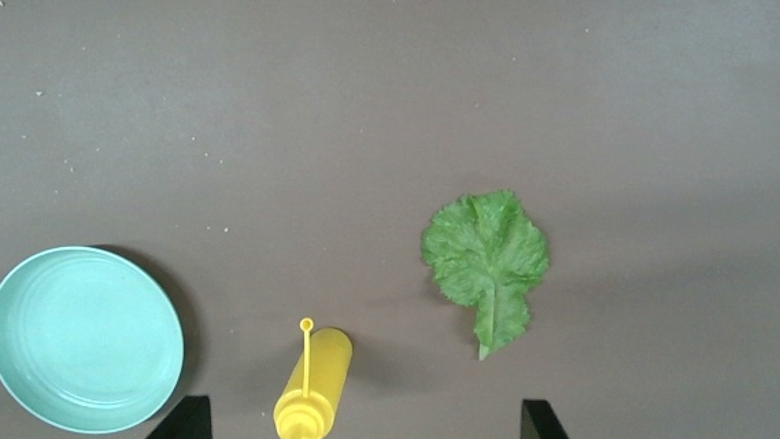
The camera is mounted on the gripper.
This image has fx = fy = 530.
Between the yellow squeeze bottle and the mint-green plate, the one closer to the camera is the yellow squeeze bottle.
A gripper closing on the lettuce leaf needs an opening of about 11.3 centimetres.
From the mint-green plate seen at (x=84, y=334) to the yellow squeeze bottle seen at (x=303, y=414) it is 29.8 centimetres.
